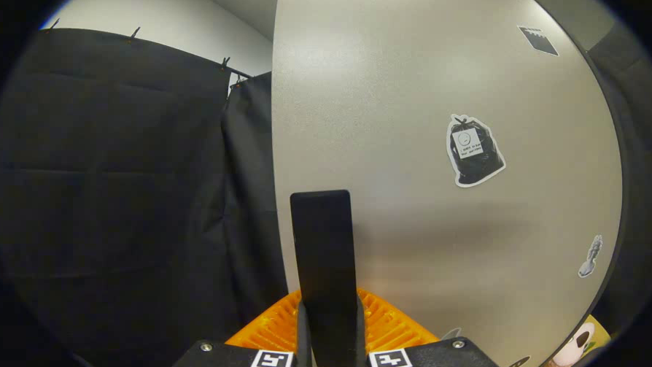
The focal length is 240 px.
Depth to pixel 442,104, please. Give it in m. Approx. 0.146 meters
Depth to the tall pale-grey cabinet door near 446,135, please. Give it in m. Approx. 0.146 meters
Depth to the flat black upright handle near 321,274, please. Give it in m. Approx. 0.119 meters
Depth to the black bag-shaped sticker near 473,152, please. Give it in m. Approx. 0.141 meters
Depth to pixel 311,100, please. Give it in m. Approx. 0.175 meters
